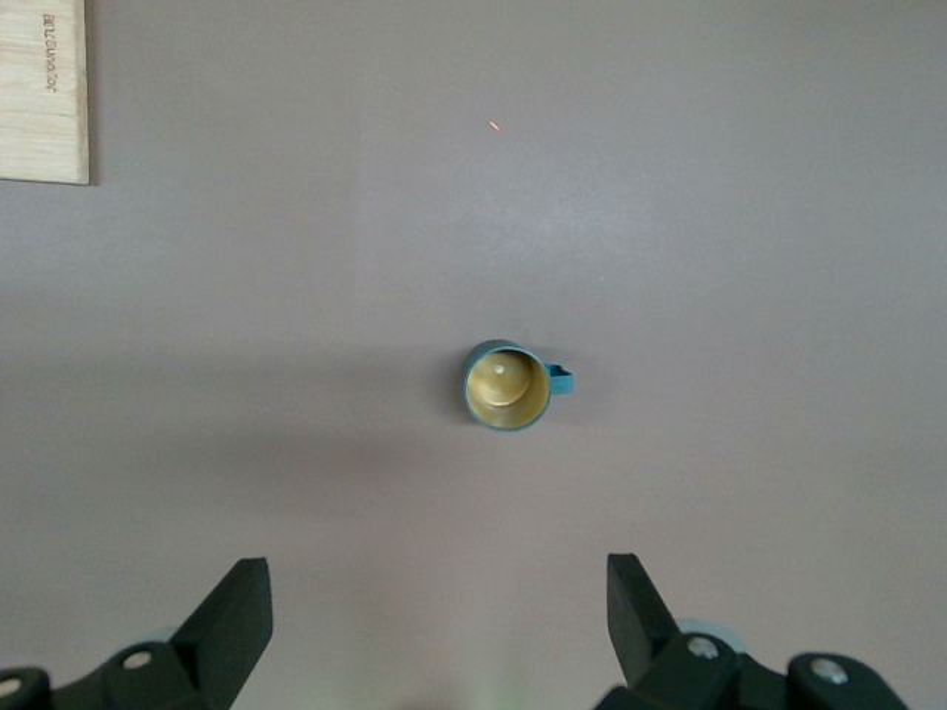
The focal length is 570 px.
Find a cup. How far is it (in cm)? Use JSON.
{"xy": [511, 385], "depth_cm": 62.2}
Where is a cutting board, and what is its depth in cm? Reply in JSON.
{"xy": [45, 107], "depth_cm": 55.7}
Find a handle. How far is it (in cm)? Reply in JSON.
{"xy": [560, 380], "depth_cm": 55.3}
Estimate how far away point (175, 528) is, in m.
0.634
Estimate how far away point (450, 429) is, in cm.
63.2
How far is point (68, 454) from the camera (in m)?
0.618
